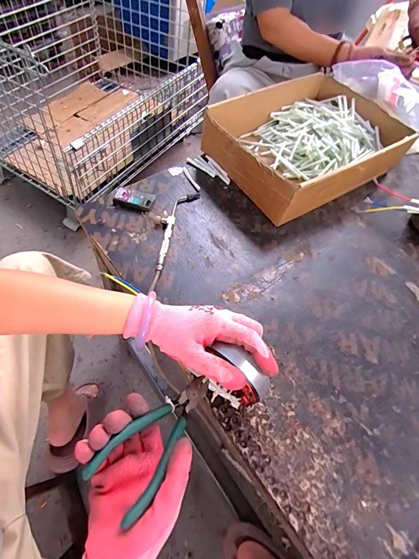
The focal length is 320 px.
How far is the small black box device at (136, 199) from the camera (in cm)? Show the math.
Edge pixels: (113, 195), (152, 204)
Real size across the line of sight ≈ 7.0 cm
Size in the image = √((152 − 113)² + (204 − 195)²) = 40 px
Distance = focal length × real size / size in the image = 320 × 7.0 / 40 = 56.0 cm
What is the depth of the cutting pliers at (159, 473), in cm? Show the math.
Edge pixels: (204, 377), (123, 531)
Real size across the line of sight ≈ 17.5 cm
Size in the image = √((204 − 123)² + (531 − 377)²) = 174 px
Distance = focal length × real size / size in the image = 320 × 17.5 / 174 = 32.2 cm
